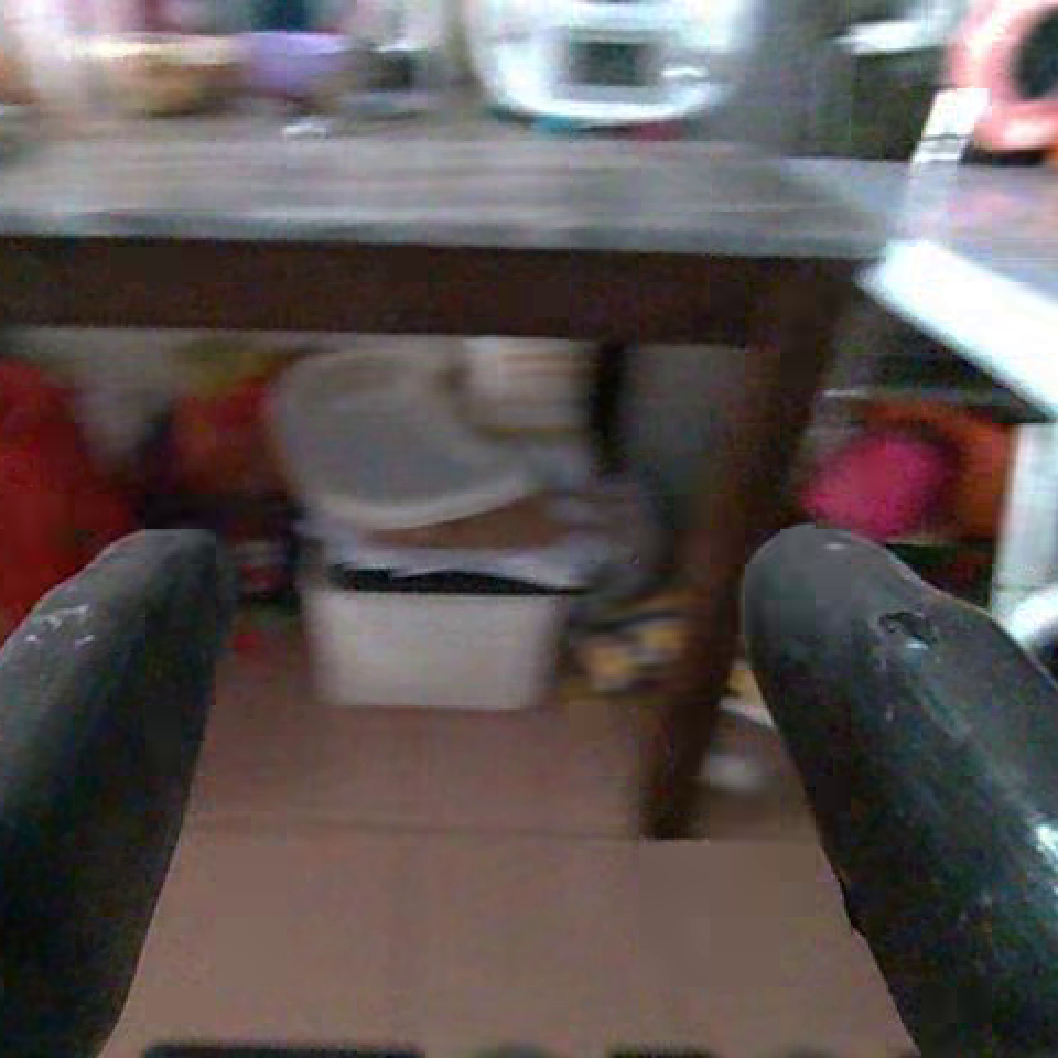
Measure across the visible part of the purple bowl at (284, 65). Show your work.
Physical span ≈ 11.2 cm
Edge pixels: (245, 65), (349, 65)
Apparent span = 349 - 245 = 104 px
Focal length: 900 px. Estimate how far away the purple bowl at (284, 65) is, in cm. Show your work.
Distance = focal length · physical span / apparent span = 900 · 11.2 / 104 = 96.9 cm
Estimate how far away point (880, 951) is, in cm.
7.5
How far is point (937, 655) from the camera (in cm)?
7.1
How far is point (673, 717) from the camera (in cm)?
90.7
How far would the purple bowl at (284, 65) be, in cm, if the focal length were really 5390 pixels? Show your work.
Distance = focal length · physical span / apparent span = 5390 · 11.2 / 104 = 580.5 cm
